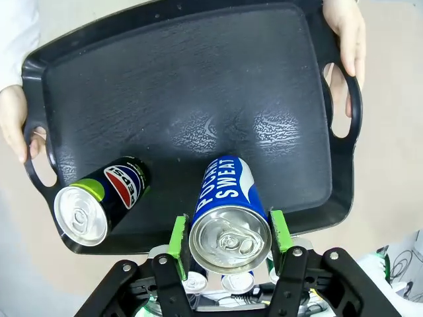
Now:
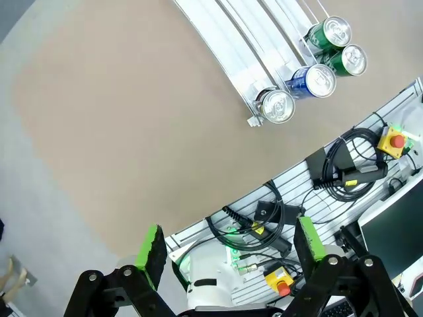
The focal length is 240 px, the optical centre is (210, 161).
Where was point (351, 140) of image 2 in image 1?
hidden
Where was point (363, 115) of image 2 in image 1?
hidden
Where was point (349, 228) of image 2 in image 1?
out of view
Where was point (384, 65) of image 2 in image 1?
[342, 237]
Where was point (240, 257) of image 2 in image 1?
out of view
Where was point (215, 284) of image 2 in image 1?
out of view
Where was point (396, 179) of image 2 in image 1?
[316, 305]
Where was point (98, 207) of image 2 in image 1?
[40, 250]
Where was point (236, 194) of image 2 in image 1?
hidden
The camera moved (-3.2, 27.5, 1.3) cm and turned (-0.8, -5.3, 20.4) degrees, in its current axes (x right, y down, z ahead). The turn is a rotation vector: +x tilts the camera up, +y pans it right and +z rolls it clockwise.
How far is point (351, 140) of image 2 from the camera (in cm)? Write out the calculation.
In image 1: hidden, so can't triangulate
Depth ≈ 62.9 cm
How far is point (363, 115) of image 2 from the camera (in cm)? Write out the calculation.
In image 1: hidden, so can't triangulate
Depth ≈ 46.7 cm
